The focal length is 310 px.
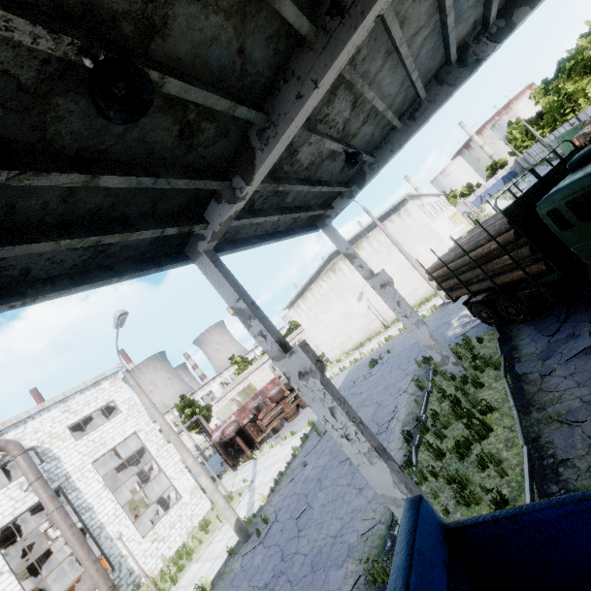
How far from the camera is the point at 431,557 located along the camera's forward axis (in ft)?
7.82

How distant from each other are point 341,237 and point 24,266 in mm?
10019

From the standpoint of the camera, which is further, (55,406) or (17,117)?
(55,406)

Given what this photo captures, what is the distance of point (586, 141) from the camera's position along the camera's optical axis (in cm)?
2398

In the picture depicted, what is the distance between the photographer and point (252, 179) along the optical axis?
540 centimetres

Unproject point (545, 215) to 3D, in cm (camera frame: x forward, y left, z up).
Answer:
(797, -642, 204)

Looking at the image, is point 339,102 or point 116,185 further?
point 339,102

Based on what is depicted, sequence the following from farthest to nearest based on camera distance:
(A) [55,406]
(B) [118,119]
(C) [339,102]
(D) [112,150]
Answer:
(A) [55,406], (C) [339,102], (D) [112,150], (B) [118,119]

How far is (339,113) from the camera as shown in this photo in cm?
710

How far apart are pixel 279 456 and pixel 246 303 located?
52.6 feet

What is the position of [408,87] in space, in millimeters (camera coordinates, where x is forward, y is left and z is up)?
(8878, -3240, 5973)

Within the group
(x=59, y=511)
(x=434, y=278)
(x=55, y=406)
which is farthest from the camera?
(x=55, y=406)

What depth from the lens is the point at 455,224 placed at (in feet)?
136

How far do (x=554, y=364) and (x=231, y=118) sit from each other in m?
9.91

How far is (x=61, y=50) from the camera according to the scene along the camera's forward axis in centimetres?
245

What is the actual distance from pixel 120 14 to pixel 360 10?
9.65ft

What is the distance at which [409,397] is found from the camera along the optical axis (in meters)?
13.2

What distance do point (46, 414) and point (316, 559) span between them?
17531mm

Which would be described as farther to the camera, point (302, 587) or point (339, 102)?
point (302, 587)

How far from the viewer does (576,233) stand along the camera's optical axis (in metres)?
7.60

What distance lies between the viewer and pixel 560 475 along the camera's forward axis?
18.9 feet

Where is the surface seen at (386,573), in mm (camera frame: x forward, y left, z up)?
(6443, -1873, -5693)

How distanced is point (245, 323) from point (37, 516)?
35.4 metres
